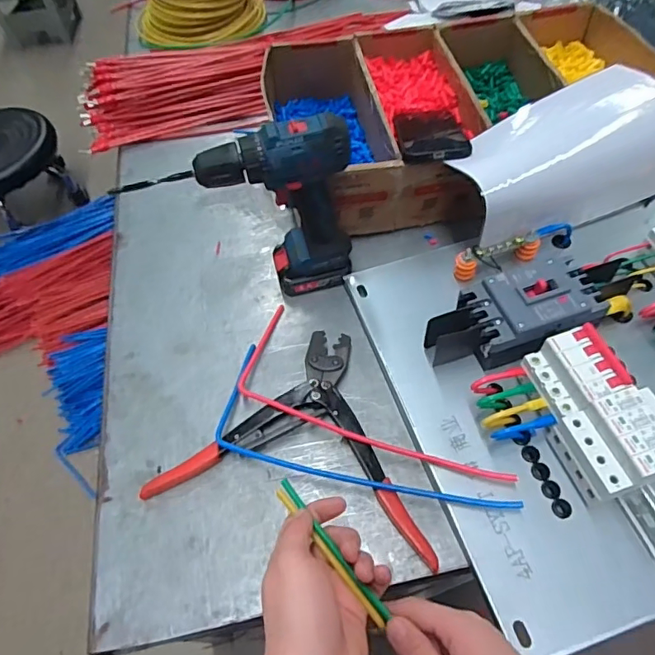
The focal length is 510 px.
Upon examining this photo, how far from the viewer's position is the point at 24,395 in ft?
3.63

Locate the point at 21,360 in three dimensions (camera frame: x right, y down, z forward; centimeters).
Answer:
(-68.6, 7.3, 114.1)

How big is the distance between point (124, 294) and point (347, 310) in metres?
0.29

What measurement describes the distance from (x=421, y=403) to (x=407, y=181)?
0.28m

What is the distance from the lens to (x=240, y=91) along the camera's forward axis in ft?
2.94

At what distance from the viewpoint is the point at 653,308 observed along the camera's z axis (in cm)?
55.3

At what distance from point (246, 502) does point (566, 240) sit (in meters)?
0.49

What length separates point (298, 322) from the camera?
0.63m

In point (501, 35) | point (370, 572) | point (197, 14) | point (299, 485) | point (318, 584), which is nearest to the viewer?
point (318, 584)

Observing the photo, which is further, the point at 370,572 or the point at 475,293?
the point at 475,293

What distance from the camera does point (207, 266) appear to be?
69.0 cm

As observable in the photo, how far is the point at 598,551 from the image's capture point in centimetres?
44.6

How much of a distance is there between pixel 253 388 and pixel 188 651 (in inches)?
19.65

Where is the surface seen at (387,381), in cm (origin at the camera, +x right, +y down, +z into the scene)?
(6.6, 6.0, 56.4)

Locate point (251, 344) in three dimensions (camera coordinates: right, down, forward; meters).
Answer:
(-0.092, 0.020, 0.610)

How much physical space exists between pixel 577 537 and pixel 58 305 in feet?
3.60

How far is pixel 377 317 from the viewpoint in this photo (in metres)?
0.60

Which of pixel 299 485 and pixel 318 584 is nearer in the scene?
pixel 318 584

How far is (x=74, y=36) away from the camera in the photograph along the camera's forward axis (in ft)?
7.03

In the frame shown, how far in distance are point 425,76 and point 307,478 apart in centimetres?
62.2

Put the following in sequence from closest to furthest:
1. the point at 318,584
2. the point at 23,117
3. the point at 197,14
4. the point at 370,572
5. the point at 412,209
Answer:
1. the point at 318,584
2. the point at 370,572
3. the point at 412,209
4. the point at 197,14
5. the point at 23,117

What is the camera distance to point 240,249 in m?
0.70

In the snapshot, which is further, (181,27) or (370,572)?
(181,27)
